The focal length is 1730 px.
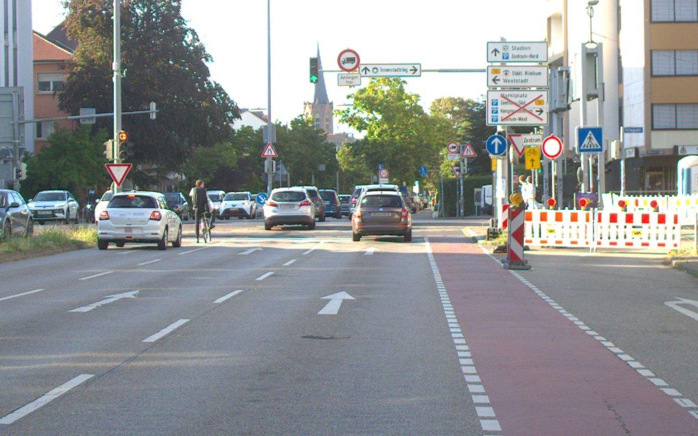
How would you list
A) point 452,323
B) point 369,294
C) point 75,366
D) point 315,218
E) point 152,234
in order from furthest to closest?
point 315,218, point 152,234, point 369,294, point 452,323, point 75,366

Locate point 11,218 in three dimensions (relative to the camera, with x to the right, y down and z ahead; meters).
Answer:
(-9.29, 0.00, 47.79)

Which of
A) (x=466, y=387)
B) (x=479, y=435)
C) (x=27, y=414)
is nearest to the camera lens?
(x=479, y=435)

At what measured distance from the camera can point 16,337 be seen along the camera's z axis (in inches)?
691

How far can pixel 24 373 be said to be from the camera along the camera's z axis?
14230 mm

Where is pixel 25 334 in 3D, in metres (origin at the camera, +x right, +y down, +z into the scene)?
(-3.37, 1.20, 18.06)

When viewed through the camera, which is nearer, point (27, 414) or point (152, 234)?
point (27, 414)

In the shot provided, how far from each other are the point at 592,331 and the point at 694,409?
6709mm

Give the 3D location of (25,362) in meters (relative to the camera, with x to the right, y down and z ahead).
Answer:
(-2.85, 1.26, 15.25)

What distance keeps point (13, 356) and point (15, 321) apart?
14.5 feet

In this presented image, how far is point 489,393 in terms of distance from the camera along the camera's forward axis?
13.0 m

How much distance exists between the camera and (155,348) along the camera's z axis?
1650 centimetres

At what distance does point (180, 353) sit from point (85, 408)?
4.01 meters

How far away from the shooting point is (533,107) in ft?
178

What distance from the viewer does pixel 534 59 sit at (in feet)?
178

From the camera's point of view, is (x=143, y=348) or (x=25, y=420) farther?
(x=143, y=348)

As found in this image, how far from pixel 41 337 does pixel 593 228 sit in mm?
27442

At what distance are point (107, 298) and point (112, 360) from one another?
8586mm

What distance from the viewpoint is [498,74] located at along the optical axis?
5385 cm

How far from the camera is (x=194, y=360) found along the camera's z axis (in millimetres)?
15441

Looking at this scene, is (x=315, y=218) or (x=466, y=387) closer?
(x=466, y=387)

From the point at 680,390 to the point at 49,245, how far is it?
28.6m

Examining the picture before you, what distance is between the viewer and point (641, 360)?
15.7m
